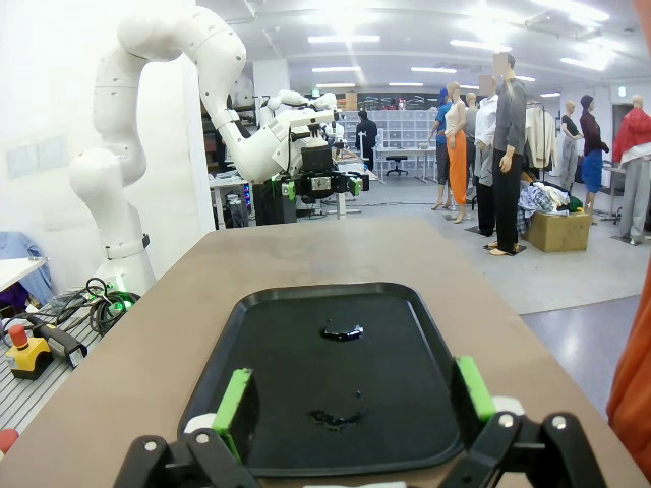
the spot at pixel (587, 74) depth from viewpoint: 4.38 metres.
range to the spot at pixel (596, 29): 2.82 metres.
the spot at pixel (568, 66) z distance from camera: 4.29 metres.
